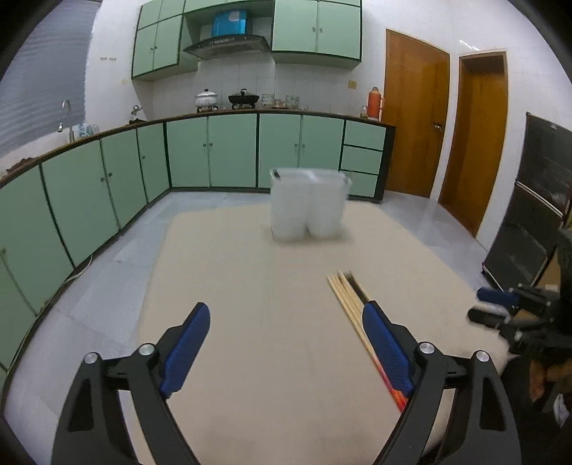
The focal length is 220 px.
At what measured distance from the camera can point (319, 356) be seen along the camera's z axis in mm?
233

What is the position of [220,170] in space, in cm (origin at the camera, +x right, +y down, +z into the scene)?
(-61.0, -68.3, 191.8)

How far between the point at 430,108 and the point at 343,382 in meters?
2.824

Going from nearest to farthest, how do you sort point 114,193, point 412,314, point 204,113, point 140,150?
1. point 412,314
2. point 114,193
3. point 140,150
4. point 204,113

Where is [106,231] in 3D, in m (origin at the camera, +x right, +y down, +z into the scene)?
(-1.252, -0.082, 1.155)

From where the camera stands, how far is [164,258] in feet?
1.183

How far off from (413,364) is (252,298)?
26.2 cm

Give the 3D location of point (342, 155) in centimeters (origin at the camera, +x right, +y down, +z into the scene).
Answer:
(49.4, -76.6, 175.5)

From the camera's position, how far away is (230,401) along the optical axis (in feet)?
0.584

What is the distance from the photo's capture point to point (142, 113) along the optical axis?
5.791ft

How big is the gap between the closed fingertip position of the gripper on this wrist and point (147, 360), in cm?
8.7

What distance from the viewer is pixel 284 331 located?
26.2cm

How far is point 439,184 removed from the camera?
7.213 feet

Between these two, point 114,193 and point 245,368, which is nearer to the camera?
point 245,368

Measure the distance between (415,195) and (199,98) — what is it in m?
2.704

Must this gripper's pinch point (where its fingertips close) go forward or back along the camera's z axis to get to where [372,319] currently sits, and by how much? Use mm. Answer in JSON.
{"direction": "back", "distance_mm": 31}

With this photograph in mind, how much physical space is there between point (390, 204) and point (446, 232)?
0.653 meters

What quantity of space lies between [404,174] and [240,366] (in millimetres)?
2714

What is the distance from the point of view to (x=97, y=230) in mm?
1063

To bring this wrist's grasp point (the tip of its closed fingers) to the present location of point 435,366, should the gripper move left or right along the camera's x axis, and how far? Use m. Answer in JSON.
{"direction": "right", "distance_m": 0.055}

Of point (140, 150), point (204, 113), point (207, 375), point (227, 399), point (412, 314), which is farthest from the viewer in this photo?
point (204, 113)

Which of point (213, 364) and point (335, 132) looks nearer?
point (213, 364)

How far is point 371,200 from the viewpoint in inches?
77.15

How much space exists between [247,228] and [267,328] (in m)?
0.253

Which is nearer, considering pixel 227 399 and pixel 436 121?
pixel 227 399

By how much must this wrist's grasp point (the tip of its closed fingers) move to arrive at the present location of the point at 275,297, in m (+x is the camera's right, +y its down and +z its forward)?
(-0.015, 0.043, 0.177)

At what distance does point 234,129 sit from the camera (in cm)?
169.2
